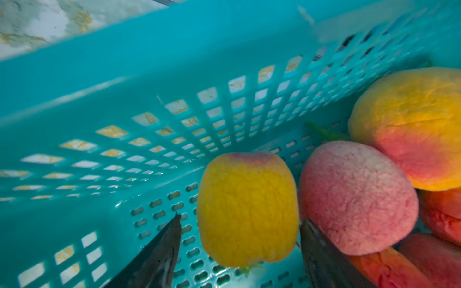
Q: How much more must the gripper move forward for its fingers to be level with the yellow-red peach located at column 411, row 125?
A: Around 2.6 cm forward.
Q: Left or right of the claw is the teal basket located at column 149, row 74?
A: The teal basket located at column 149, row 74? left.
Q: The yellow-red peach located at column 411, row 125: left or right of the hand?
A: Hmm, right.
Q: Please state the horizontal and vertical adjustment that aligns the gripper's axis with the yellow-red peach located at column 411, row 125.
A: Shift 10.3 cm right and 5.0 cm up.
